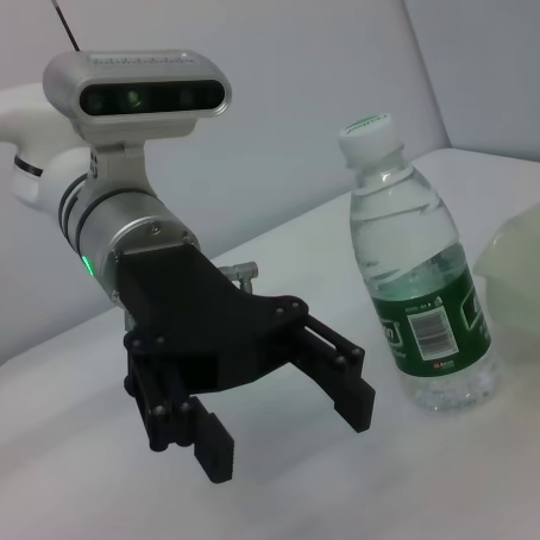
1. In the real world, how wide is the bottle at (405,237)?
I'd put it at 0.057 m.
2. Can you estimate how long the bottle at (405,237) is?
It's 0.179 m long.
